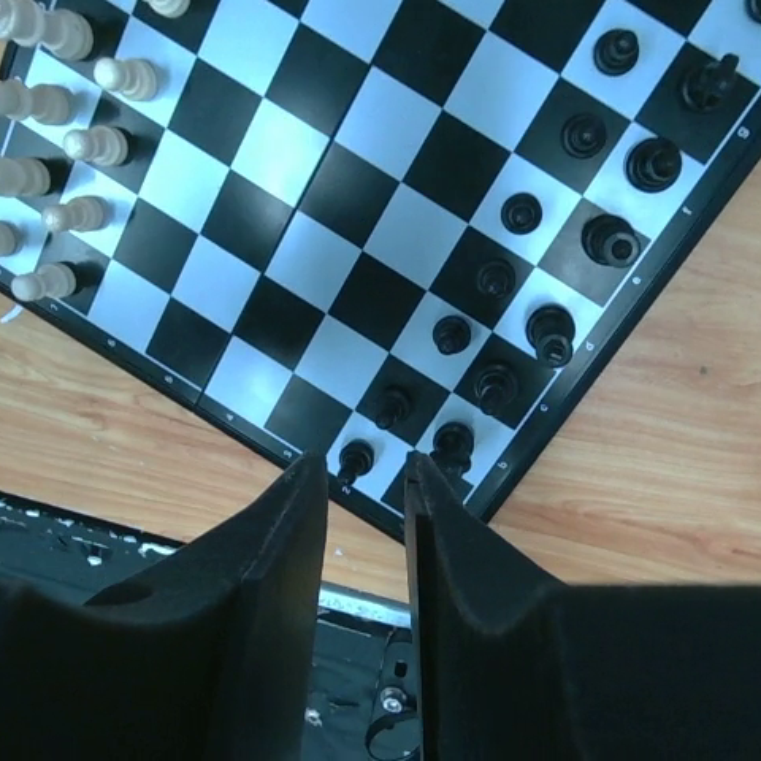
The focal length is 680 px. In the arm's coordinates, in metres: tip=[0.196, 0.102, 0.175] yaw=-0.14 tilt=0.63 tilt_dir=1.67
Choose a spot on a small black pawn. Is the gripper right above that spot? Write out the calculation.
Small black pawn: pixel (451, 333)
Spot straight below the gripper: (435, 341)
Offset right in the picture ≈ 0.007 m
Offset up in the picture ≈ 0.004 m
Picture right, in the arm's axes = (cos(yaw), sin(yaw)) = (cos(-0.14), sin(-0.14)) = (0.990, -0.140)
Picture up, in the arm's axes = (-sin(yaw), cos(yaw)) = (0.140, 0.990)
Move = offset right × picture right + offset up × picture up = 0.007 × (0.990, -0.140) + 0.004 × (0.140, 0.990) = (0.007, 0.003) m
Target = tip + move = (0.196, 0.102) + (0.007, 0.003) = (0.203, 0.105) m
Length of the move = √(0.007² + 0.003²) = 0.008 m
Lined up (within 0.02 m)? 0.008 < 0.02, so yes
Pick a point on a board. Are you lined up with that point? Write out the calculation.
Board: pixel (344, 130)
Spot straight below the gripper: (435, 341)
Offset right in the picture ≈ -0.038 m
Offset up in the picture ≈ 0.083 m
Picture right, in the arm's axes = (cos(yaw), sin(yaw)) = (cos(-0.14), sin(-0.14)) = (0.990, -0.140)
Picture up, in the arm's axes = (-sin(yaw), cos(yaw)) = (0.140, 0.990)
Move = offset right × picture right + offset up × picture up = -0.038 × (0.990, -0.140) + 0.083 × (0.140, 0.990) = (-0.026, 0.087) m
Target = tip + move = (0.196, 0.102) + (-0.026, 0.087) = (0.170, 0.189) m
Length of the move = √((-0.026)² + 0.087²) = 0.091 m
Lined up (within 0.02 m)? 0.091 ≥ 0.02, so no
